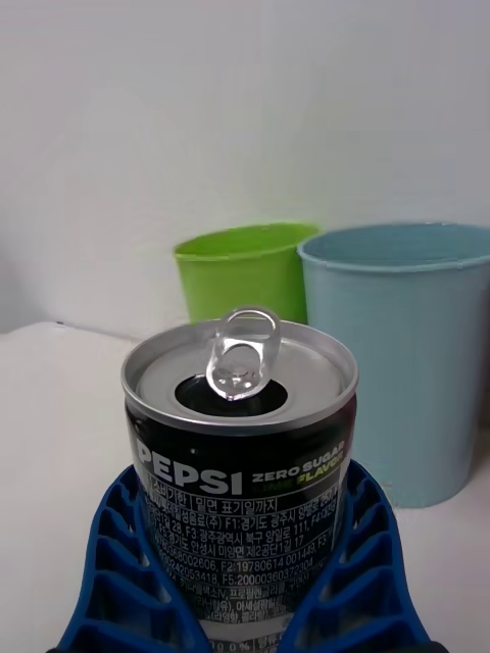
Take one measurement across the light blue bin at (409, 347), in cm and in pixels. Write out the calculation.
Physical span ≈ 26.7 cm
Edge pixels: (394, 223), (394, 507)
Apparent span = 507 - 223 = 284 px
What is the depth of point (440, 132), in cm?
36.6
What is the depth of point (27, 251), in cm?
87.1
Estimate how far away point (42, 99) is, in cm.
64.8
